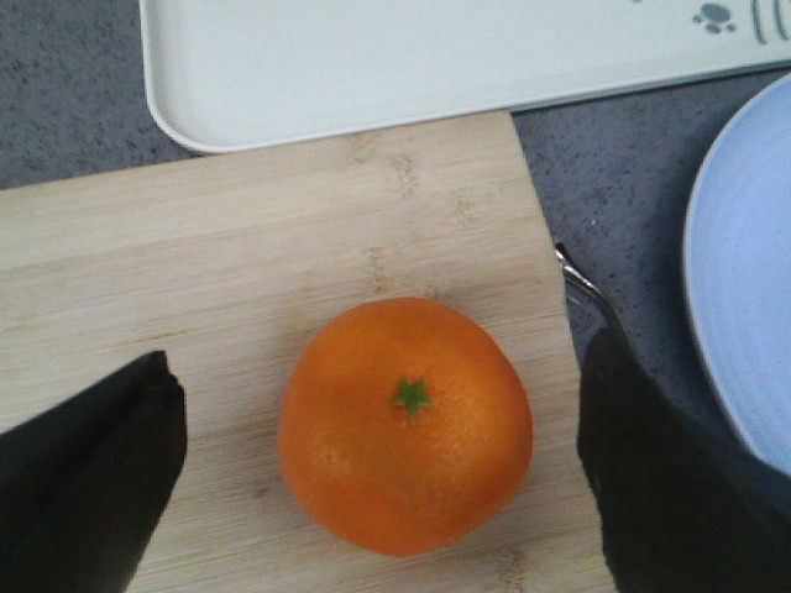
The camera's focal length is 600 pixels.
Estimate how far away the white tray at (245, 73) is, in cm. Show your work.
Physical span ≈ 24.6 cm
Edges: (145, 76), (703, 76)
Span in the image = 703 − 145 = 558 px
Distance = focal length × physical span ÷ span in the image = 600 × 24.6 ÷ 558 = 26.5 cm
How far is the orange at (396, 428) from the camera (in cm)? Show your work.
Physical span ≈ 7.1 cm
Edges: (296, 500), (502, 354)
Span in the image = √((502 − 296)² + (500 − 354)²) = 252 px
Distance = focal length × physical span ÷ span in the image = 600 × 7.1 ÷ 252 = 16.9 cm
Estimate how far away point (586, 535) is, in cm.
20.4
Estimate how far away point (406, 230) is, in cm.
23.8
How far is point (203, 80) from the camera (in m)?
0.274
